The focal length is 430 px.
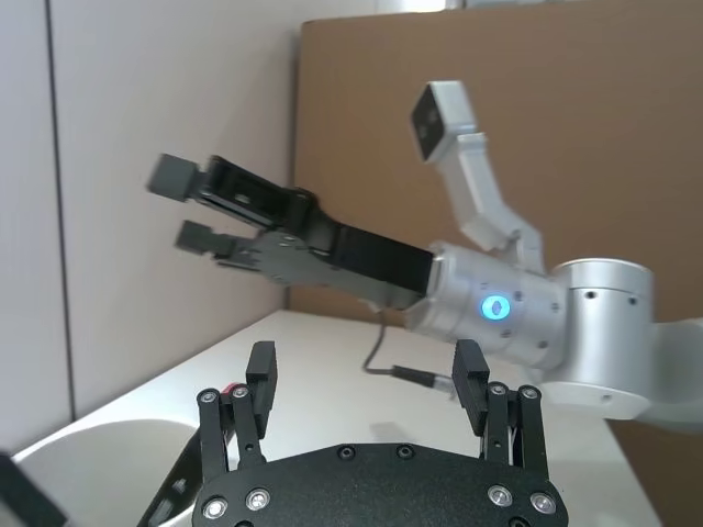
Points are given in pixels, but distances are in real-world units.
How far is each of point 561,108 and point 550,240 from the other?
0.630ft

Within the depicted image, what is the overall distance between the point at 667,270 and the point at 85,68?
29.29 inches

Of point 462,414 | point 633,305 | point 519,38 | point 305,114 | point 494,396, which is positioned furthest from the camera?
point 305,114

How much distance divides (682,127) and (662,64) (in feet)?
0.29

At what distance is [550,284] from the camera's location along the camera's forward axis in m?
0.25

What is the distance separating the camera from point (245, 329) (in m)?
0.70

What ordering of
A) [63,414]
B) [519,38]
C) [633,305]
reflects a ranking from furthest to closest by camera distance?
[519,38] > [63,414] > [633,305]

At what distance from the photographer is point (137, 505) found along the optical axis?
0.22 meters

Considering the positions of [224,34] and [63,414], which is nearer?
[63,414]

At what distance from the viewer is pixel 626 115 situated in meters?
0.59

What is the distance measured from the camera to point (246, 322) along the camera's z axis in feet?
2.38

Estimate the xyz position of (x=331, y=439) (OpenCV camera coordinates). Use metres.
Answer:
(-0.018, 0.164, 0.407)

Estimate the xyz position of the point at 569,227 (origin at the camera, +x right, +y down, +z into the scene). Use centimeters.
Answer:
(32.5, -5.6, 63.8)

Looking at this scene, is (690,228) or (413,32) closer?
(690,228)

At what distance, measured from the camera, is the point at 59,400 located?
0.40 meters

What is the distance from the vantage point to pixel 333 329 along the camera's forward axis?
73.5 centimetres

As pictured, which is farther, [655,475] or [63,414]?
[655,475]

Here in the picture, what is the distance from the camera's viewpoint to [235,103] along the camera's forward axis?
0.61 metres

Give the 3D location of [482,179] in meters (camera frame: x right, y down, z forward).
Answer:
(0.083, -0.054, 0.271)

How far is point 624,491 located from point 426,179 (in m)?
0.48

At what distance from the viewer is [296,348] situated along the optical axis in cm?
63.3

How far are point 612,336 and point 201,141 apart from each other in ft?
1.64

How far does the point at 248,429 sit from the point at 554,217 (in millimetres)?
616
